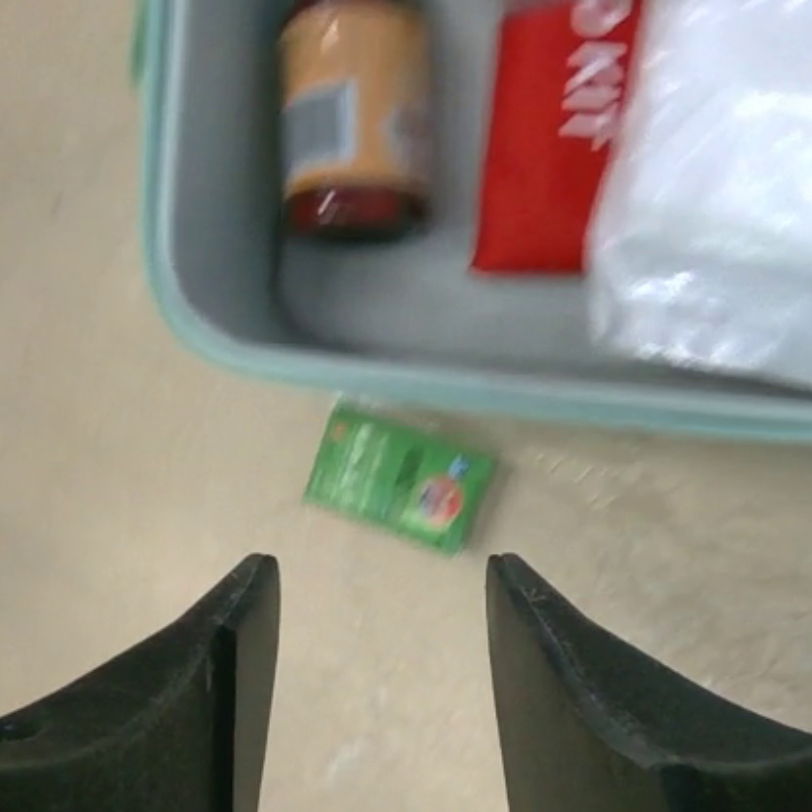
1. how far away is the small green box from the camera in this shot
(in inches)
11 inches.
2. What's the distance to the red pouch from the camera position (inches)?
10 inches.
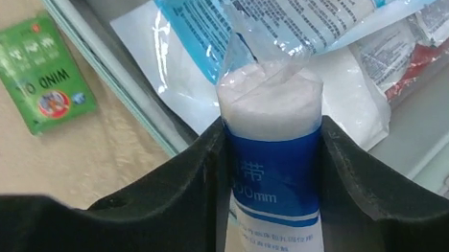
3. how far away is the small green box from the camera in this shot
(in inches)
8 inches.
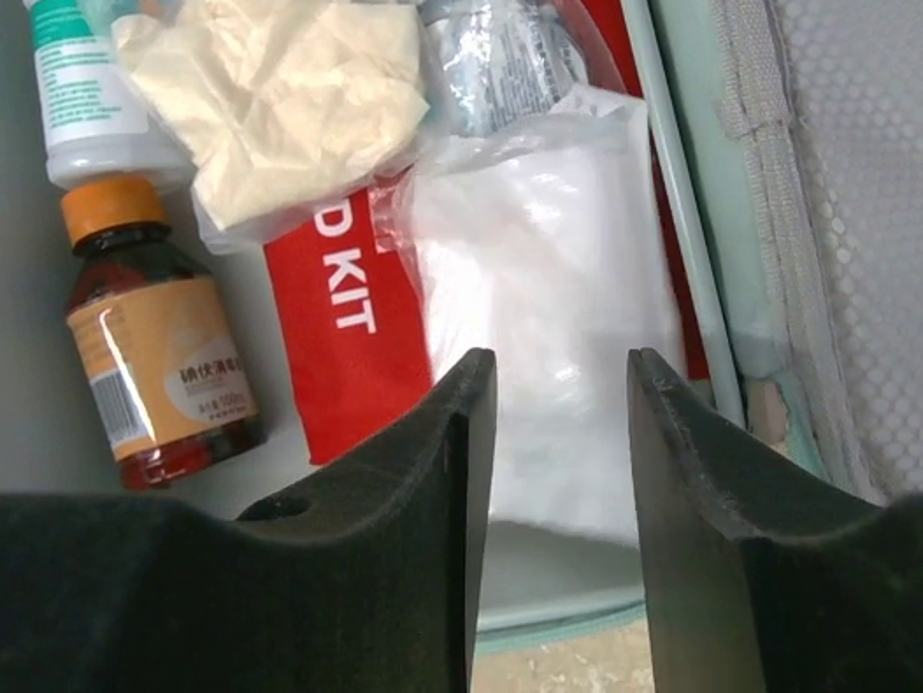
4. how far away is the brown bottle at column 148, row 323 from the camera in this shot
(in inches)
9 inches.
